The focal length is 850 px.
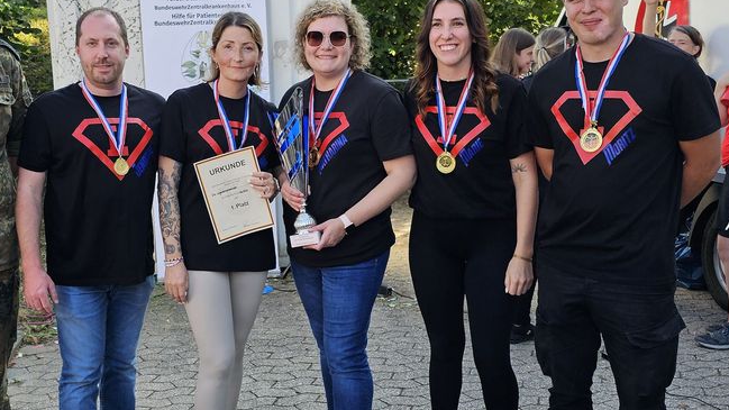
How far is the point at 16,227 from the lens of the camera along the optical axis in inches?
130

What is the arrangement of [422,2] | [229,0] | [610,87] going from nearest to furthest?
[610,87] → [229,0] → [422,2]

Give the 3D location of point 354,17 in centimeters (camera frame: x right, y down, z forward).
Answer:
(-4, -78, 350)

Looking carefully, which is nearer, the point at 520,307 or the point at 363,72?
the point at 363,72

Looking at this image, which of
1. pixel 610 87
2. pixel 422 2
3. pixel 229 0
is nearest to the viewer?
pixel 610 87

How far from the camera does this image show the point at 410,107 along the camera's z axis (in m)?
3.49

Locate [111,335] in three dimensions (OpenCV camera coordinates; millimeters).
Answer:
(-1053, 543, 3497)

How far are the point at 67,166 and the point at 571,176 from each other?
1890 mm

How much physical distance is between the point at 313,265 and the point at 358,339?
0.36m

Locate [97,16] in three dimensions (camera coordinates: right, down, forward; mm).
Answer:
(-1061, -749, 3294)

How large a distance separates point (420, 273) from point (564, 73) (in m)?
0.99

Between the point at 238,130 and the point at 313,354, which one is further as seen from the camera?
the point at 313,354

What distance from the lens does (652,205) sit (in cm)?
296

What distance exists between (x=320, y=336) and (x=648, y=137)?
1.57 meters

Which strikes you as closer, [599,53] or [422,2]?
[599,53]

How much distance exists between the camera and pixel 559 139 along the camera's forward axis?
121 inches

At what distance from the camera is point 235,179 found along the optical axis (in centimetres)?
334

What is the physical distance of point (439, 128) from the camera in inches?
133

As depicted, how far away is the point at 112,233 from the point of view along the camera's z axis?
3306mm

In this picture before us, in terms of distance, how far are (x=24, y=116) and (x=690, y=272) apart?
518cm

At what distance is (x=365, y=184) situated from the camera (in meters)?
3.38

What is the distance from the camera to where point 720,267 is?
613 centimetres

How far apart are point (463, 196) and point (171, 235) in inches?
45.8
